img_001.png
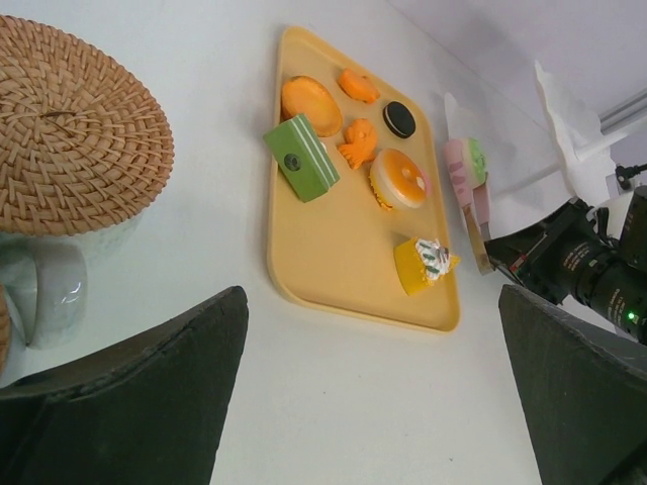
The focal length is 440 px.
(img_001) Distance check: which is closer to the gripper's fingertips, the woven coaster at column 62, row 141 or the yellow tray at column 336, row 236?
The woven coaster.
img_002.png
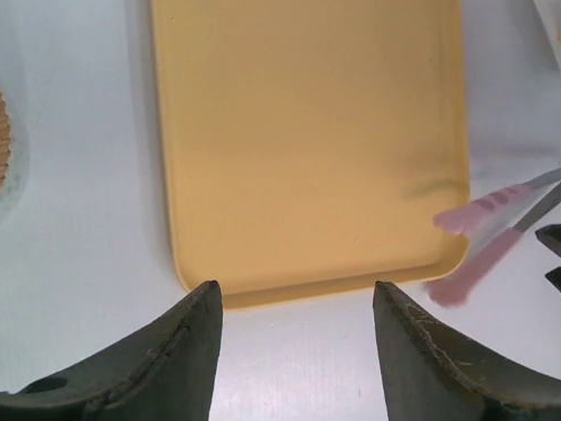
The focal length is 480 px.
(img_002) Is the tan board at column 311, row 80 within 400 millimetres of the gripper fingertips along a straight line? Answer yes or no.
Yes.
